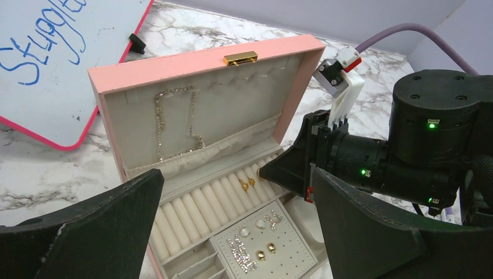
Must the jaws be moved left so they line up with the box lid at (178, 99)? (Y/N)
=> Y
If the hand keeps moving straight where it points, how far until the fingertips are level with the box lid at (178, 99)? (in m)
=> 0.096 meters
